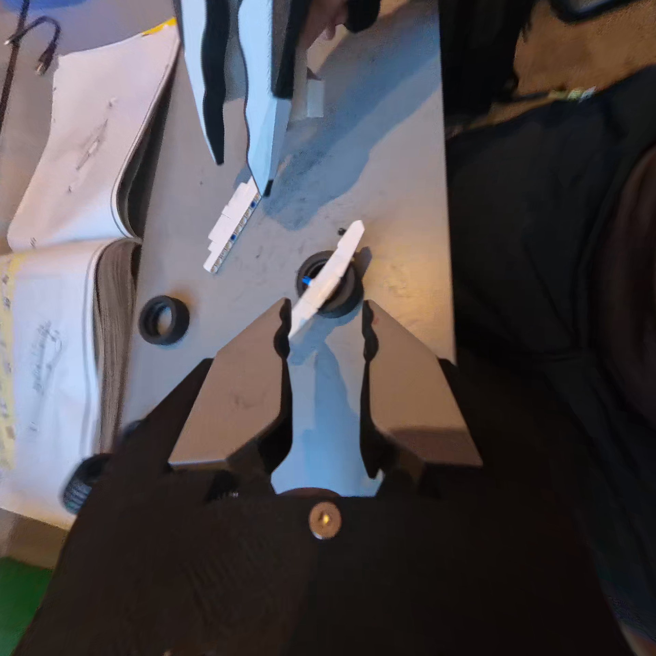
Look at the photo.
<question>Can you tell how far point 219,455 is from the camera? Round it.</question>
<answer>6 centimeters</answer>
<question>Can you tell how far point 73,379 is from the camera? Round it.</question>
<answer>23 centimeters</answer>
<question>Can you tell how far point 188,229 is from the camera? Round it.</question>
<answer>26 centimeters</answer>
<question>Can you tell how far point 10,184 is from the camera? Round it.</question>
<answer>36 centimeters</answer>
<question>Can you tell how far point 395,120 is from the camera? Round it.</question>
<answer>21 centimeters</answer>
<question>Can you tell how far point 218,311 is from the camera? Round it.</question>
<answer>23 centimeters</answer>
